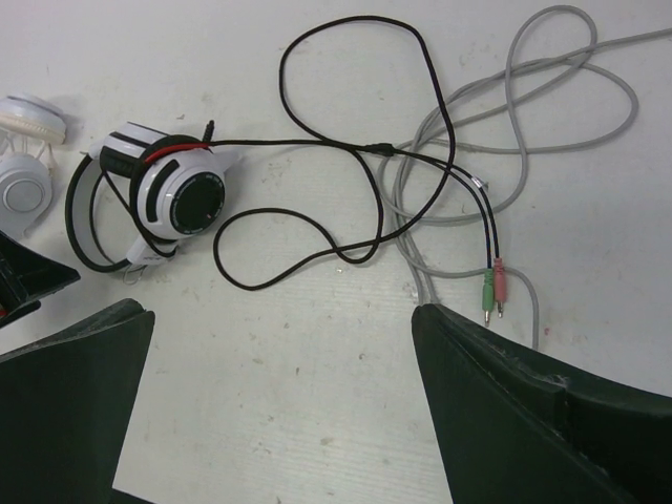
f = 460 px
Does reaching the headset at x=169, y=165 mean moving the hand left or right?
left
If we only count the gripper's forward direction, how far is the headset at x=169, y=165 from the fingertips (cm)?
24.5 cm
